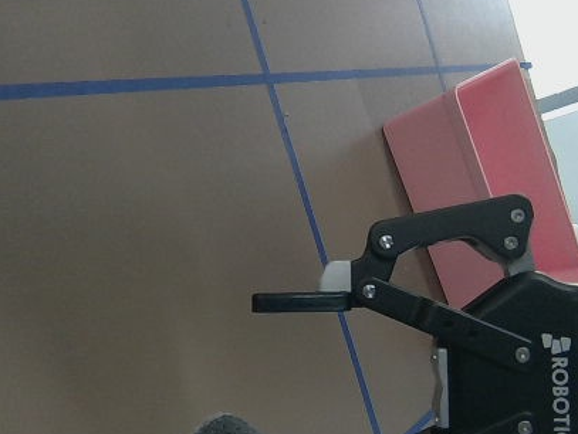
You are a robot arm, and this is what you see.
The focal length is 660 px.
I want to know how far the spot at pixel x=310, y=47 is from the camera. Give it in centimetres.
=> 71.8 centimetres
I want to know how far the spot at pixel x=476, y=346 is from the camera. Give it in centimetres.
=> 21.6 centimetres
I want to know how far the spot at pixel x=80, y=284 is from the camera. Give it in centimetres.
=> 43.8 centimetres
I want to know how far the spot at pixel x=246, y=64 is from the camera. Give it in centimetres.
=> 62.9 centimetres
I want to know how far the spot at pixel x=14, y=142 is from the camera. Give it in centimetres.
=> 42.7 centimetres
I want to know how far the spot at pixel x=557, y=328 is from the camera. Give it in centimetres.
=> 22.1 centimetres
